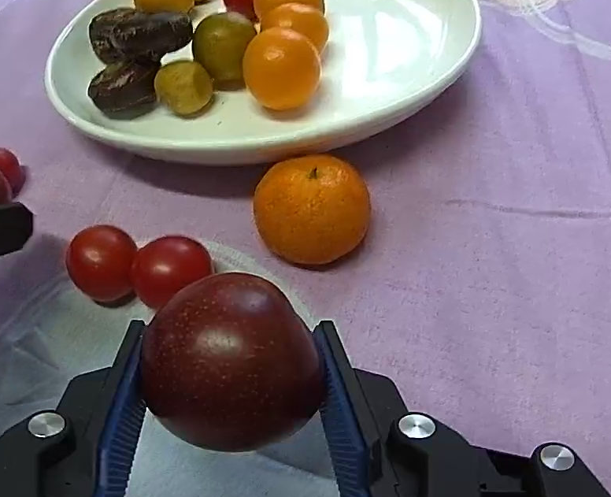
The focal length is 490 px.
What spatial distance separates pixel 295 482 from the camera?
0.14m

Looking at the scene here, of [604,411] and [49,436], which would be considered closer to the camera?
[49,436]

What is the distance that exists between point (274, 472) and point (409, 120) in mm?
172

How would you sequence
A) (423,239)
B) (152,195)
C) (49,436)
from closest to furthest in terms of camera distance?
(49,436) → (423,239) → (152,195)

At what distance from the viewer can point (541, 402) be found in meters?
0.15

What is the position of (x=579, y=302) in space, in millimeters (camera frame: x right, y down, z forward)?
(109, 23, 169)

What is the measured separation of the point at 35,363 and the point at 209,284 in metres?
0.12

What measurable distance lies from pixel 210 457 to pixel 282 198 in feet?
0.31

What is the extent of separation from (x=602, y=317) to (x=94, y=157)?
249 mm

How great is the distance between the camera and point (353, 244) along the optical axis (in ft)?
0.59

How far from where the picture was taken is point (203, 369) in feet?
0.30

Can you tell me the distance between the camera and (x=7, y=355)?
0.17 metres

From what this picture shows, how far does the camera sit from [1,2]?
1.267ft

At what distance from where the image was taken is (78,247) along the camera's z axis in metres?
0.17

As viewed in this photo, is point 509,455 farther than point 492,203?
No

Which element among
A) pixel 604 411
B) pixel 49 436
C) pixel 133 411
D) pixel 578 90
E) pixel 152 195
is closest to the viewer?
pixel 49 436

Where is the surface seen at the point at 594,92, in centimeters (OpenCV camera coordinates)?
(17.1, -8.4, 23.5)

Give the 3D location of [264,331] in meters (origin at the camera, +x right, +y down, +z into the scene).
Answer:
(-0.008, 0.017, 0.097)

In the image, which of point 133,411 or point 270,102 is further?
point 270,102

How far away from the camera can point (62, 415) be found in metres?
0.07

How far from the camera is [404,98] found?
0.603 feet

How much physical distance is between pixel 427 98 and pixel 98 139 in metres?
0.14
